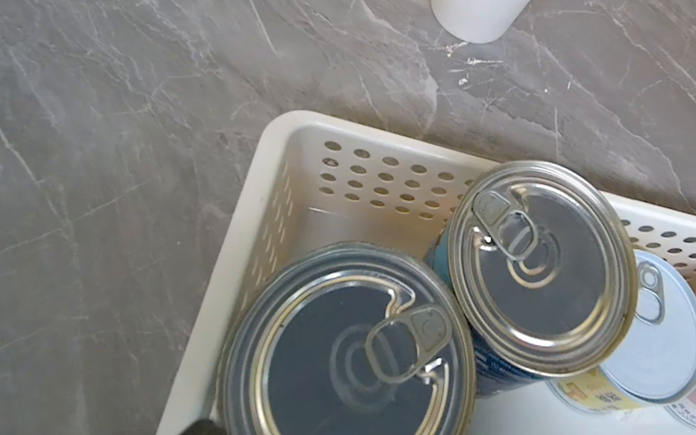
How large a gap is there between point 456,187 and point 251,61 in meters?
0.168

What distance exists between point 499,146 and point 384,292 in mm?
196

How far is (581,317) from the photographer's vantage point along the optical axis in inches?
7.93

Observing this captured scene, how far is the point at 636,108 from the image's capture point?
381 mm

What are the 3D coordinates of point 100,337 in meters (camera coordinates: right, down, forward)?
(-0.114, 0.052, 0.296)

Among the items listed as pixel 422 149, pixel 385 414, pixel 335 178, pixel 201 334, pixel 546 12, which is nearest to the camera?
pixel 385 414

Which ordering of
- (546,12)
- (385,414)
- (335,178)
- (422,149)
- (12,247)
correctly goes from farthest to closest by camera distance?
(546,12), (12,247), (335,178), (422,149), (385,414)

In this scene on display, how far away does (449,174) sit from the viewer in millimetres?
268

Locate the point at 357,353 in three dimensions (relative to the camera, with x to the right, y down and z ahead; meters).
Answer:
(0.006, 0.044, 0.192)

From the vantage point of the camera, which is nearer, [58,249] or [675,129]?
[58,249]

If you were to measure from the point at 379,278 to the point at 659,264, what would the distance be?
171 mm

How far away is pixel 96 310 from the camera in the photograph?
11.82 inches

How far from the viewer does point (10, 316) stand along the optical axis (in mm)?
297

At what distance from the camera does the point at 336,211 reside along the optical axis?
12.62 inches

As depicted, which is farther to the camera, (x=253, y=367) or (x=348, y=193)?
(x=348, y=193)

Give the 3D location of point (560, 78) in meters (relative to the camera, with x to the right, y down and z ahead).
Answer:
(0.169, -0.104, 0.383)

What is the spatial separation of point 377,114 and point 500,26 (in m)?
0.115

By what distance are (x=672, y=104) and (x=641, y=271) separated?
20.6 centimetres

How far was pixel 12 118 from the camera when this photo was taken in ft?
1.088

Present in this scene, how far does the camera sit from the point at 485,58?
0.382 meters

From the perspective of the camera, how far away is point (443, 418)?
0.187 m

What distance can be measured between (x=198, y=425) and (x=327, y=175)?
0.626 ft

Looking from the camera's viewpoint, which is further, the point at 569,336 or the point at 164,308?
the point at 164,308
